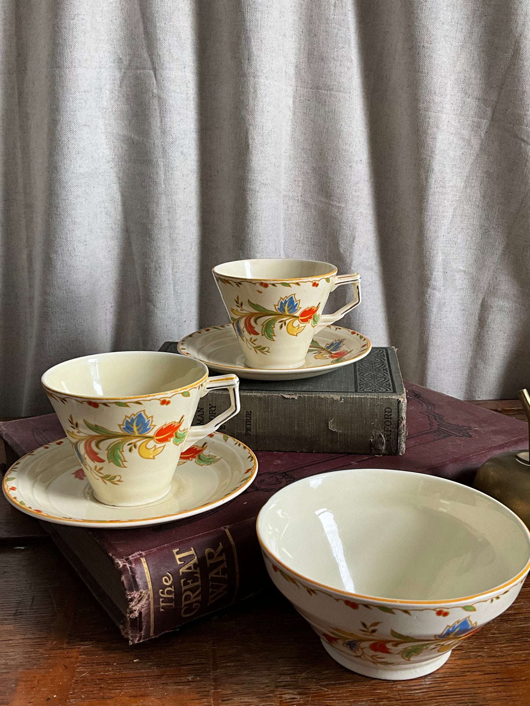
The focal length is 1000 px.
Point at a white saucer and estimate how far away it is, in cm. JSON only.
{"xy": [315, 363], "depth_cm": 73.1}
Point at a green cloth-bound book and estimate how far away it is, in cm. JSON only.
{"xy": [319, 410], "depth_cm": 70.2}
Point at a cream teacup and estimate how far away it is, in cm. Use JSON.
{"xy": [134, 417], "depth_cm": 57.6}
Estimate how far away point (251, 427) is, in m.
0.711
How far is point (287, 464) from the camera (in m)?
0.689
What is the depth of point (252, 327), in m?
0.712
